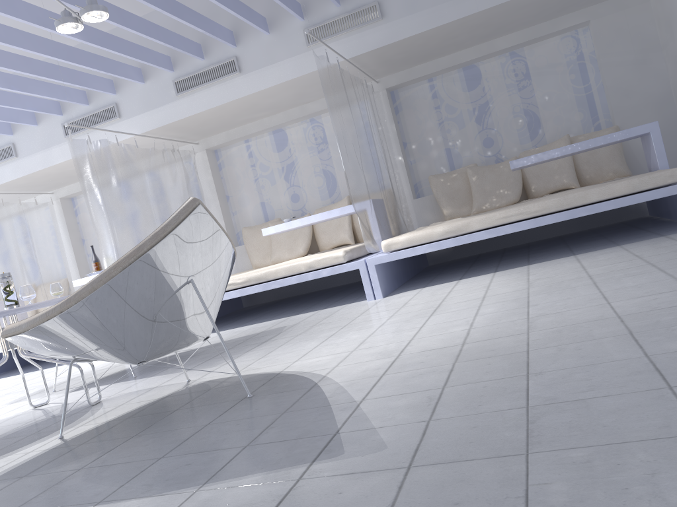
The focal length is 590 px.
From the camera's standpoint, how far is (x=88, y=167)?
4.96m

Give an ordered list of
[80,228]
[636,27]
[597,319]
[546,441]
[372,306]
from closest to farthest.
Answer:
[546,441], [597,319], [372,306], [636,27], [80,228]

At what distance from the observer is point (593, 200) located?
370 centimetres

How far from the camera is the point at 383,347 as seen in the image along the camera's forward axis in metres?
2.41

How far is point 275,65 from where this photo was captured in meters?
5.34

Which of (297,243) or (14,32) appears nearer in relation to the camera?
(14,32)

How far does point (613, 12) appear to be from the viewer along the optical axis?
534cm

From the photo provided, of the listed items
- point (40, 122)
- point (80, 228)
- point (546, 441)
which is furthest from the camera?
point (80, 228)

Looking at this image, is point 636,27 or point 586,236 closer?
point 586,236

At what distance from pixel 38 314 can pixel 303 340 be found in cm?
144

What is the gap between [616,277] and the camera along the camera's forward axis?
266cm

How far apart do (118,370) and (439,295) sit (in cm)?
215

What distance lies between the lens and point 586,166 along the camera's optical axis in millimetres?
5384

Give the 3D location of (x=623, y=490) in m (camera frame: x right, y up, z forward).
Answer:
(0.43, -0.36, 0.88)

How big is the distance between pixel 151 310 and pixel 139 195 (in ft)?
12.1

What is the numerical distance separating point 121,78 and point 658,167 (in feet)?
15.2

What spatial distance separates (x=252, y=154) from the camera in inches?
268

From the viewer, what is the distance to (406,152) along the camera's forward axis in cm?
625

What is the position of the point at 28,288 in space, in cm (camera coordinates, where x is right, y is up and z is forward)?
(-139, -16, 263)

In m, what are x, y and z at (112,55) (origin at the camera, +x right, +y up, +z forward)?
(-2.26, 1.98, 5.86)

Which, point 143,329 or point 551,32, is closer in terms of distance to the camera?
point 143,329

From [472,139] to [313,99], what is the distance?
67.5 inches

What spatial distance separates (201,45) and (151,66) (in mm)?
583
